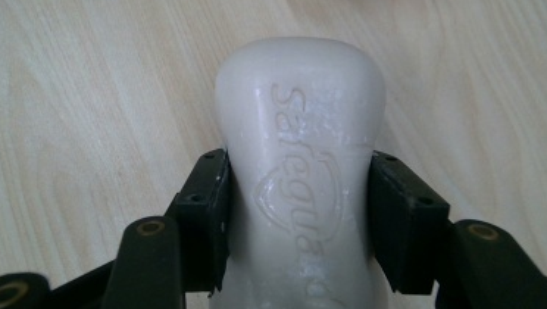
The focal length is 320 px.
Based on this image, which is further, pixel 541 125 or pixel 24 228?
pixel 541 125

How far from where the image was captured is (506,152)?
15.3 centimetres

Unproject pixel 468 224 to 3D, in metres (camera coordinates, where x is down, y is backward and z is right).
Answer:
(0.014, -0.067, 0.040)

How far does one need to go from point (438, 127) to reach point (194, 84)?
0.115m

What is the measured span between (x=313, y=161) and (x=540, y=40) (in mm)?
157

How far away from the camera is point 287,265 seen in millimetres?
72

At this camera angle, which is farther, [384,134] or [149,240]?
[384,134]

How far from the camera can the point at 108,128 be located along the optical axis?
13.8 centimetres

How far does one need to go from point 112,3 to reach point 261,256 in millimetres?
136

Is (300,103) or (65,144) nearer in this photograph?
(300,103)

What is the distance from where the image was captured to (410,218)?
0.067 meters

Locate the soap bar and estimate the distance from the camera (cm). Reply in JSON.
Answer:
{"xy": [302, 155], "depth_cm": 7.7}

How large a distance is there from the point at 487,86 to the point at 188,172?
0.480 feet

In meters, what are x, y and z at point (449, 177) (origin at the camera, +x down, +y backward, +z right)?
(0.010, -0.150, 0.081)

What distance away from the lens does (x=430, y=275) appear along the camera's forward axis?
0.070m

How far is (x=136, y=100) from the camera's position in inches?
5.51

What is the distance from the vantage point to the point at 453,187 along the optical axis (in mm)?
150

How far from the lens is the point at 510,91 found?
0.509 feet
